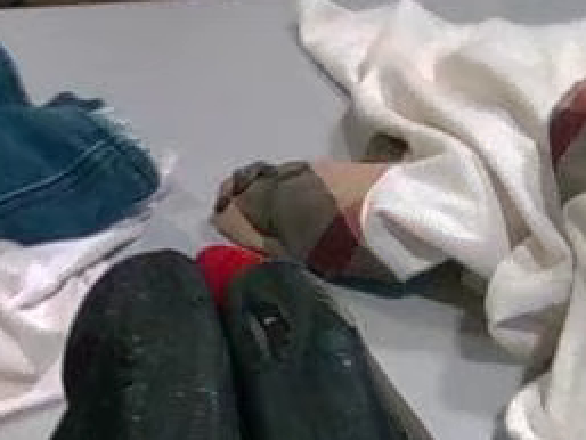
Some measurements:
Please verify whether the lens is less than 30cm from point 422,78.
nope

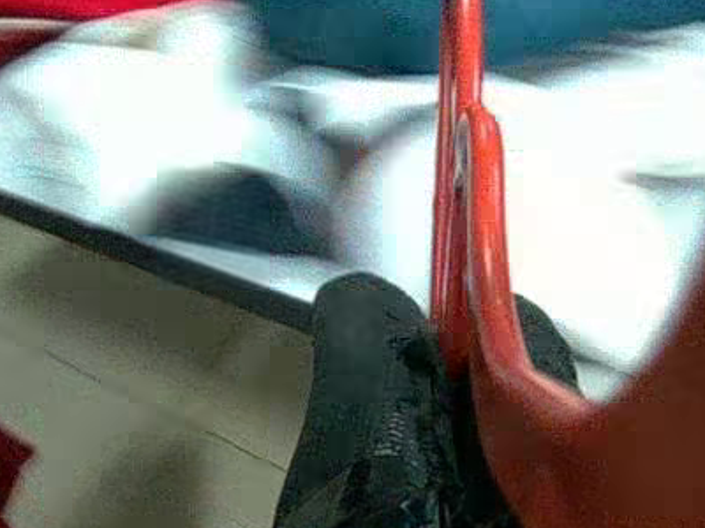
Please verify whether the lens is less than 80cm from point 127,0.
yep

